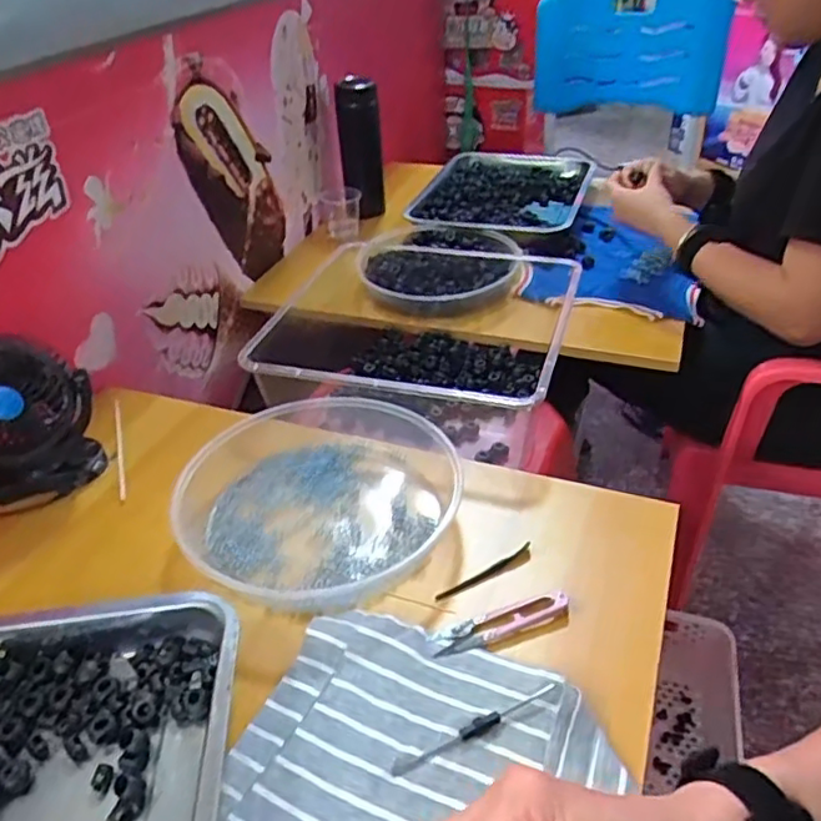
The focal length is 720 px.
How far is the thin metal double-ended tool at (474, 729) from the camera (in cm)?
44.0
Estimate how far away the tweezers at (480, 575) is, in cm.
54.1
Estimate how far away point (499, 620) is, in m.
0.496
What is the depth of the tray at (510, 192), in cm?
122.7
